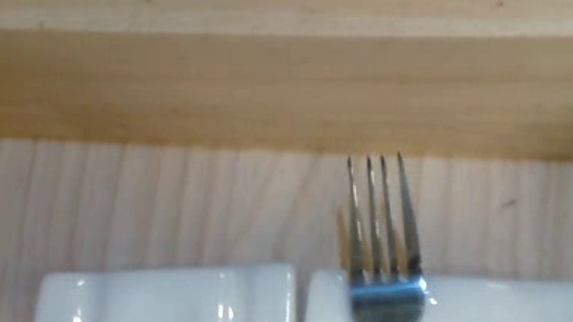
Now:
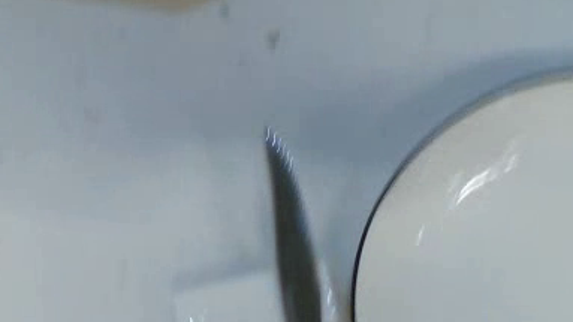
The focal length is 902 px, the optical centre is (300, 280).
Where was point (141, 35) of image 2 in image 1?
out of view
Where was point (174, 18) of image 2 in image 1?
out of view
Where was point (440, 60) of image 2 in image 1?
out of view
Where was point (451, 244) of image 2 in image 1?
out of view
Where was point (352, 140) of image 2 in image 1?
out of view
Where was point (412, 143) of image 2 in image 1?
out of view
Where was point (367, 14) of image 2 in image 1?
out of view
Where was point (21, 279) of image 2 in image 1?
out of view
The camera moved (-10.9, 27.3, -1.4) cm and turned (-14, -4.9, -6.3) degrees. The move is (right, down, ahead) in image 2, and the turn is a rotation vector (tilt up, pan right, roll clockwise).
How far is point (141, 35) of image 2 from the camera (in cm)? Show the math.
In image 1: out of view, so can't triangulate
Estimated depth ≈ 43.8 cm
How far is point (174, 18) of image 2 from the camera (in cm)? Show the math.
In image 1: out of view, so can't triangulate
Estimated depth ≈ 43.5 cm
